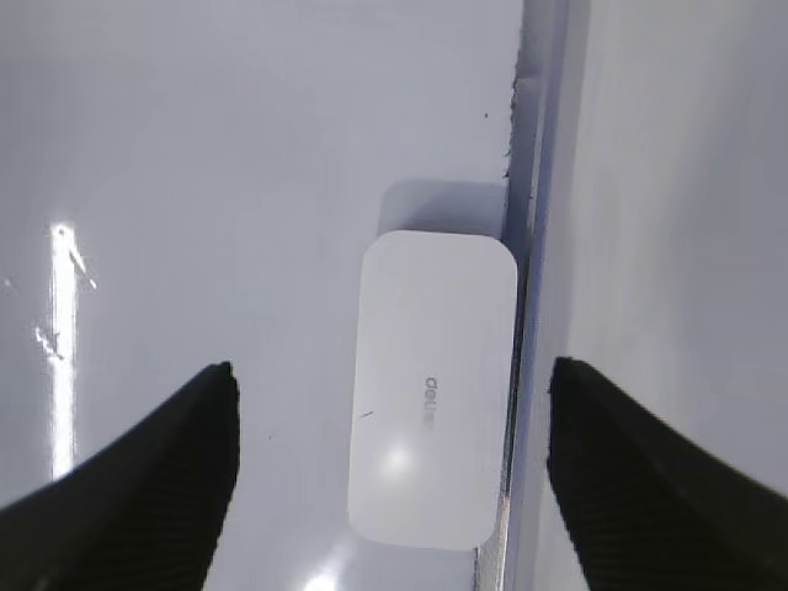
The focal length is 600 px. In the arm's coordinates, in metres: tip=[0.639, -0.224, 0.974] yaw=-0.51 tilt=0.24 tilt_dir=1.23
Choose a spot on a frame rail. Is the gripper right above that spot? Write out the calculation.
Frame rail: pixel (536, 246)
Where the gripper would land: (397, 283)
Offset right in the picture ≈ 0.058 m
Offset up in the picture ≈ 0.009 m
Picture right, in the arm's axes = (cos(yaw), sin(yaw)) = (cos(-0.51), sin(-0.51)) = (0.873, -0.488)
Picture up, in the arm's axes = (-sin(yaw), cos(yaw)) = (0.488, 0.873)
Move = offset right × picture right + offset up × picture up = 0.058 × (0.873, -0.488) + 0.009 × (0.488, 0.873) = (0.055, -0.020) m
Goal = tip + move = (0.639, -0.224) + (0.055, -0.020) = (0.694, -0.244) m
Distance to move = √(0.055² + (-0.020)²) = 0.059 m
Lined up (within 0.02 m)? 0.059 ≥ 0.02, so no
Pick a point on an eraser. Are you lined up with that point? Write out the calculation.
Eraser: pixel (431, 383)
Where the gripper would land: (397, 283)
Offset right in the picture ≈ 0.013 m
Offset up in the picture ≈ -0.040 m
Picture right, in the arm's axes = (cos(yaw), sin(yaw)) = (cos(-0.51), sin(-0.51)) = (0.873, -0.488)
Picture up, in the arm's axes = (-sin(yaw), cos(yaw)) = (0.488, 0.873)
Move = offset right × picture right + offset up × picture up = 0.013 × (0.873, -0.488) + (-0.040) × (0.488, 0.873) = (-0.008, -0.041) m
Goal = tip + move = (0.639, -0.224) + (-0.008, -0.041) = (0.631, -0.265) m
Distance to move = √((-0.008)² + (-0.041)²) = 0.042 m
Lined up (within 0.02 m)? 0.042 ≥ 0.02, so no
